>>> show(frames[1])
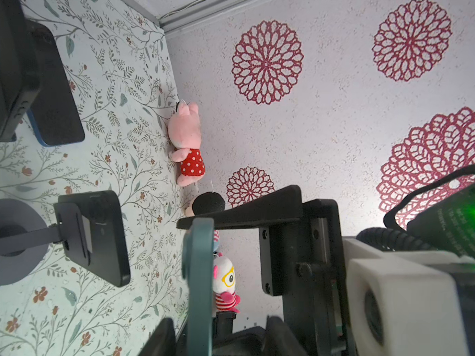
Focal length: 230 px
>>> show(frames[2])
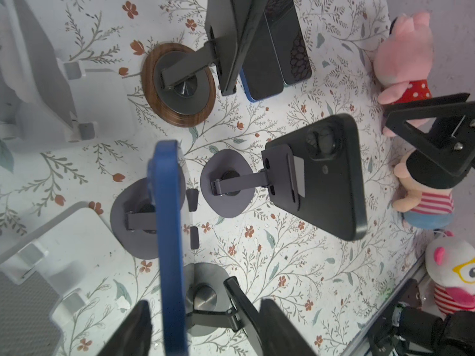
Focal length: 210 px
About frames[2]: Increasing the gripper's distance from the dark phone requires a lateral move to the left.
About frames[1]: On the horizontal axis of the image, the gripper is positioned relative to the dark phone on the right.
